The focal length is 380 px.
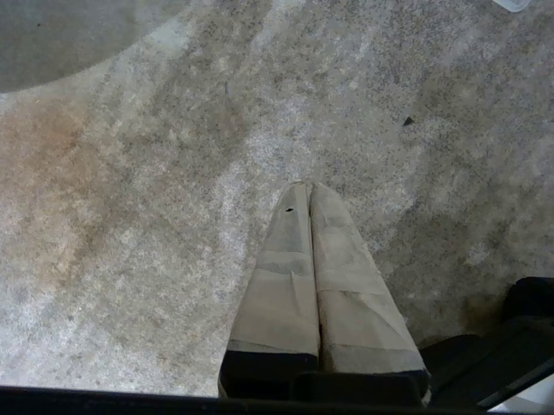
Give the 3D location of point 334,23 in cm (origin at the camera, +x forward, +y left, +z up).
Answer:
(49.1, -7.5, 24.1)

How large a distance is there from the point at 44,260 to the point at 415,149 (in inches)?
22.04

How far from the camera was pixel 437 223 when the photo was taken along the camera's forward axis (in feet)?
1.699

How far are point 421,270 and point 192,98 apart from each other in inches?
15.74

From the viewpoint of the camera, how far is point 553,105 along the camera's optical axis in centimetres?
49.3

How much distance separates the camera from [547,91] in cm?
49.1

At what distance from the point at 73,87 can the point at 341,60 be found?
37.2 centimetres

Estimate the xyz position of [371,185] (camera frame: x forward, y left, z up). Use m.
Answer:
(0.515, -0.130, 0.030)

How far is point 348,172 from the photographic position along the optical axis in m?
0.514

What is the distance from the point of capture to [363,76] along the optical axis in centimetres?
49.8

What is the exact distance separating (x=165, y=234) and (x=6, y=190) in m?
0.245

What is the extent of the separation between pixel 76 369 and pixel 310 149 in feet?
1.604

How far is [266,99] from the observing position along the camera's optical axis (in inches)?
19.93

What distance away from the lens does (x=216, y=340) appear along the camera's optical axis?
0.550 m

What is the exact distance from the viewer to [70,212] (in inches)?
21.12

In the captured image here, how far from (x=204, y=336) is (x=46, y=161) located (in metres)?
0.342

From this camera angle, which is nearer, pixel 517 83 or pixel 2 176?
pixel 517 83

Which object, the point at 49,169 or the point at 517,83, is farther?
the point at 49,169

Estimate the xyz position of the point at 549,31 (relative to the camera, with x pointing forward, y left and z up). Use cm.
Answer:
(48.3, -34.9, 22.6)

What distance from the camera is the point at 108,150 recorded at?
0.523m
